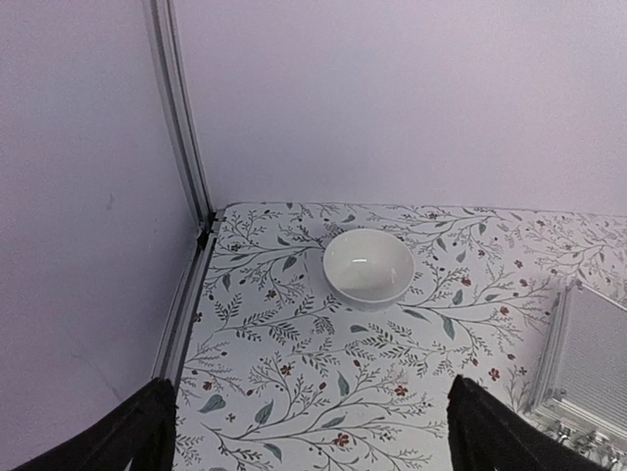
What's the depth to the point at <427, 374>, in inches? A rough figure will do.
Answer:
I'd estimate 14 in.
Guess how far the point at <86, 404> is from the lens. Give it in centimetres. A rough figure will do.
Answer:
I'd say 26 cm.
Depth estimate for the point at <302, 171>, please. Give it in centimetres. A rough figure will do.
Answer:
55 cm from the camera.
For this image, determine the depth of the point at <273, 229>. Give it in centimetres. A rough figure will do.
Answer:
About 54 cm.
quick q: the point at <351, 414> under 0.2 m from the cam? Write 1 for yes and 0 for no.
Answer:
0
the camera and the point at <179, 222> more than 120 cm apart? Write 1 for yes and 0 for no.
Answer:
0
